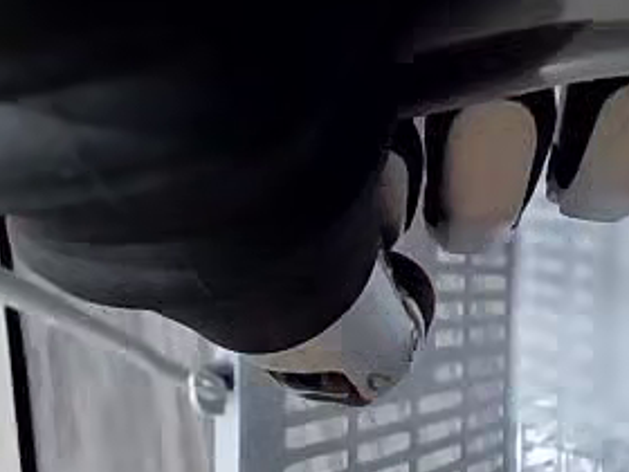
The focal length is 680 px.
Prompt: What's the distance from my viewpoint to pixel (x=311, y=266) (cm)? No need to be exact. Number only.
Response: 7

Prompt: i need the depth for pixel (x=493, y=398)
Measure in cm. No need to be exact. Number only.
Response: 35

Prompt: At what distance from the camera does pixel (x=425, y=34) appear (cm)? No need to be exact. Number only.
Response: 7

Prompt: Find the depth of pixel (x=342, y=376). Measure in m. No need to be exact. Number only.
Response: 0.10

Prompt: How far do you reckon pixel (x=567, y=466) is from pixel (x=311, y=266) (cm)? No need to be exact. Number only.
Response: 31

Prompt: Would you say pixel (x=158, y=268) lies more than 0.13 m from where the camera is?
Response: No

